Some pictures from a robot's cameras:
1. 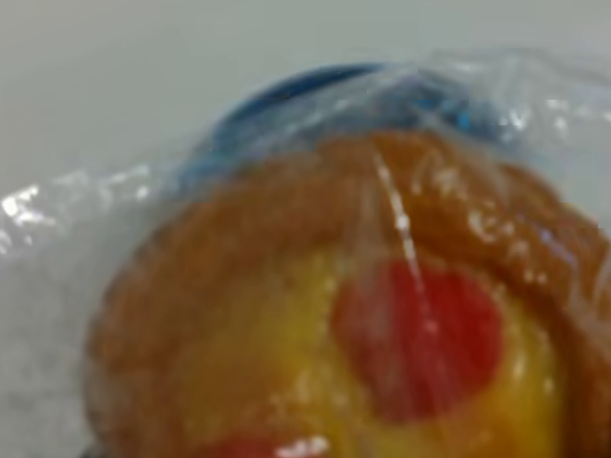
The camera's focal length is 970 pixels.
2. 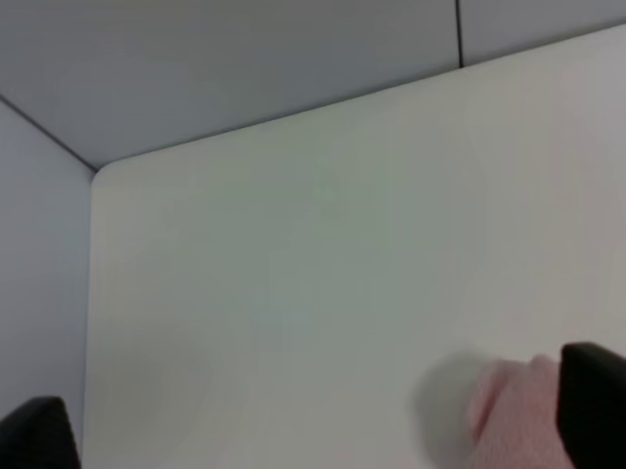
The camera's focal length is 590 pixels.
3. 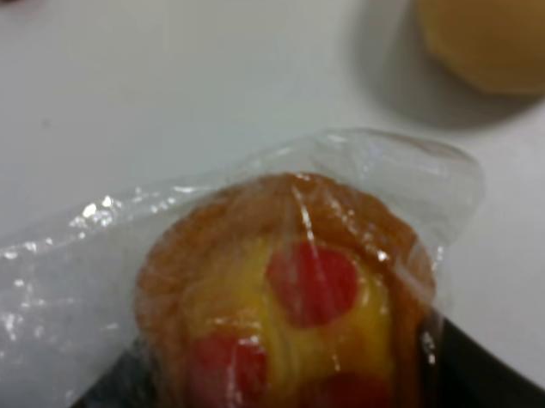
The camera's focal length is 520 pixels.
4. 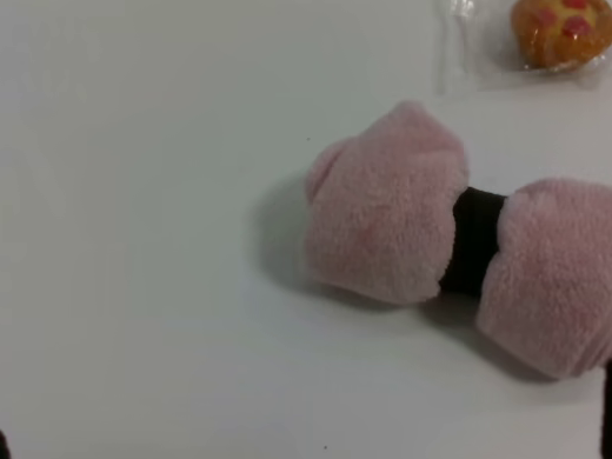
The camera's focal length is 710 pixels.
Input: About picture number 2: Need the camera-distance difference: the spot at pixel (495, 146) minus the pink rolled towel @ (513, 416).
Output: 0.182 m
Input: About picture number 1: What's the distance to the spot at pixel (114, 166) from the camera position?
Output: 0.334 m
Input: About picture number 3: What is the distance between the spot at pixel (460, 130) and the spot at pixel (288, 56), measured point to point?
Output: 0.060 m
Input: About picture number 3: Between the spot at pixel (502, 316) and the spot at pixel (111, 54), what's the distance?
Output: 0.149 m
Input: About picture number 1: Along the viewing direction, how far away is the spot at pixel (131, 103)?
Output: 0.340 m
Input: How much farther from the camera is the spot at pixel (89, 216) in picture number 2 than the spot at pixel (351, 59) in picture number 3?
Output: 0.472 m
